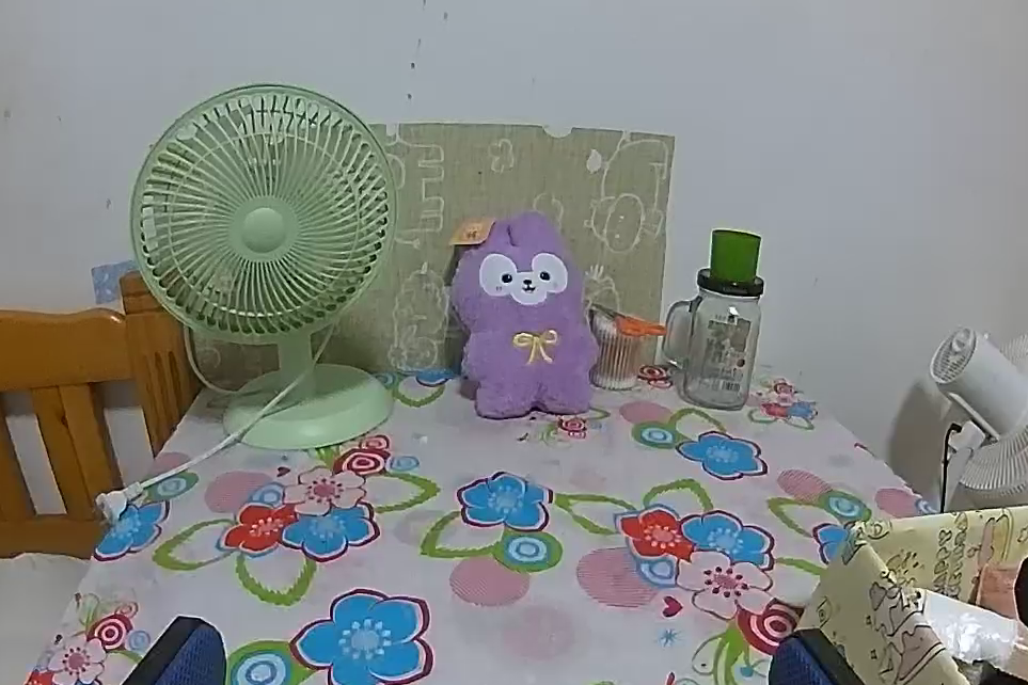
If you measured from the camera, would the green desk fan or the purple plush rabbit be closer?
=> The green desk fan.
I'm wondering whether the purple plush rabbit is less wide than 3 inches. Write 1 for yes and 0 for no.
=> 0
